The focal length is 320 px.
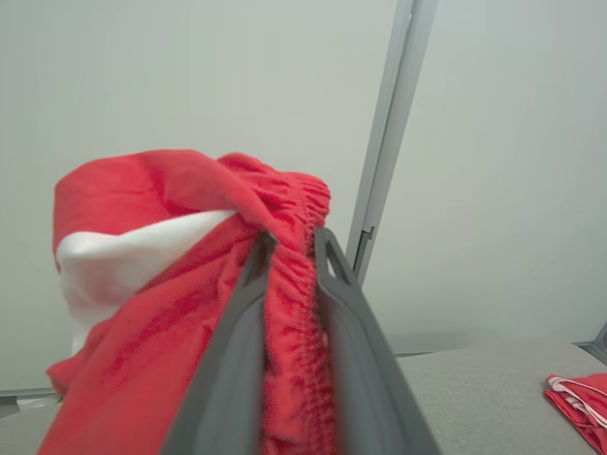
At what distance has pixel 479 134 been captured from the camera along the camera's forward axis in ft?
2.194

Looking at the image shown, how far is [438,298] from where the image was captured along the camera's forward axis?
2.862ft

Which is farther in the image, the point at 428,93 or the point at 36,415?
the point at 428,93

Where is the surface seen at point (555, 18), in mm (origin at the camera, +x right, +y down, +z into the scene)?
(488, -405, 585)

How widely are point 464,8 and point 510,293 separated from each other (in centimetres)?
76.5

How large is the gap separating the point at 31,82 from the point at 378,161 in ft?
1.981

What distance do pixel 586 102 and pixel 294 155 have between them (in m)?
0.673

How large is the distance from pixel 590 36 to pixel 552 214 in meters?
0.417

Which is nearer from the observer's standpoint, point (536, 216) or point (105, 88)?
point (105, 88)

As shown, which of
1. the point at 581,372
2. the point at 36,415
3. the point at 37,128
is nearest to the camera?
the point at 36,415

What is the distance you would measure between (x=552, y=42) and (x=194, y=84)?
0.692 metres

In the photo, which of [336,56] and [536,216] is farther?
[536,216]

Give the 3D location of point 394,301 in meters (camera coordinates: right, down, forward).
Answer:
(0.238, 0.196, 0.846)

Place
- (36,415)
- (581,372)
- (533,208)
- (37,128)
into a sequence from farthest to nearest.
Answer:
1. (533,208)
2. (581,372)
3. (37,128)
4. (36,415)

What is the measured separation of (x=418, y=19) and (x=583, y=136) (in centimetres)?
52.1

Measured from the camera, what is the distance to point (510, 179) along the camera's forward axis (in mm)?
740

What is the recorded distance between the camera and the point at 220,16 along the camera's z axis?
1.566 feet

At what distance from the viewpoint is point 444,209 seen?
0.742 m

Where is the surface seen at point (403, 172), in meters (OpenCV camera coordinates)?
(0.212, -0.115, 0.676)

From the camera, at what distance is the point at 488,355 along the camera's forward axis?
62.0 cm

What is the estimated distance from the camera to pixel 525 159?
72.4 centimetres

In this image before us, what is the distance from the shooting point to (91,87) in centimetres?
48.4

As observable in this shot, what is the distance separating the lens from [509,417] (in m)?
0.490
